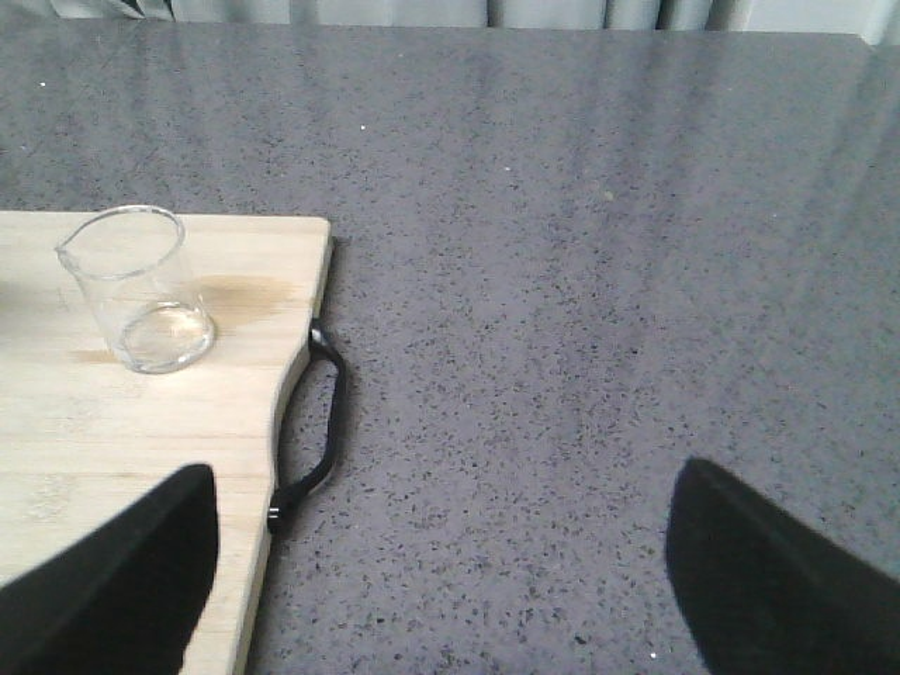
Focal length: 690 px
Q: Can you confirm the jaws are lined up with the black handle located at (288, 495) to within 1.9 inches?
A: no
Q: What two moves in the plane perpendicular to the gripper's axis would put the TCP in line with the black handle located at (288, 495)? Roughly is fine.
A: 7 centimetres to the left and 9 centimetres down
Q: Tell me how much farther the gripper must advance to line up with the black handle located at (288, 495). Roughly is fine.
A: around 14 centimetres
